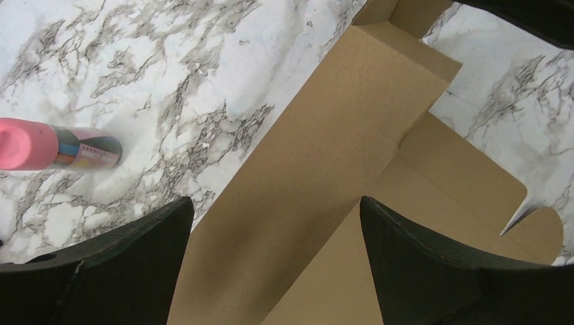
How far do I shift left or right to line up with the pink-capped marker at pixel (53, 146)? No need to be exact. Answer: Left 20 centimeters.
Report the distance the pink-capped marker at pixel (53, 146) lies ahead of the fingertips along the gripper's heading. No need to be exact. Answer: About 9 centimeters.
